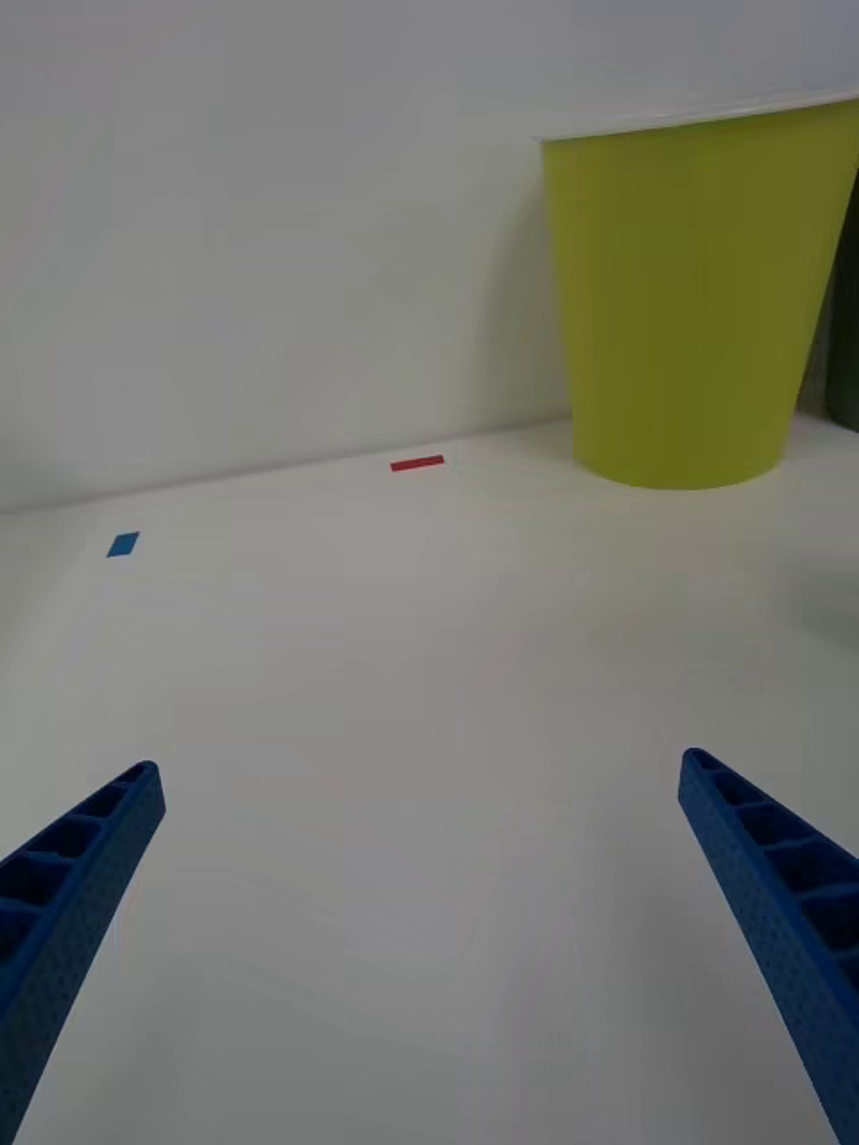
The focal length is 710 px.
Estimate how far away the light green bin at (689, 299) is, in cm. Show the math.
True size ≈ 22.8 cm
Edges: (699, 124), (737, 480)
Size in pixels = sqrt((737 - 699)^2 + (480 - 124)^2) = 358 px
Distance from the camera = focal length * true size / size in pixels = 710 * 22.8 / 358 = 45.2 cm
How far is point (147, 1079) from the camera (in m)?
0.206
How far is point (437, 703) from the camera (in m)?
0.342
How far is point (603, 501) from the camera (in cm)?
50.3
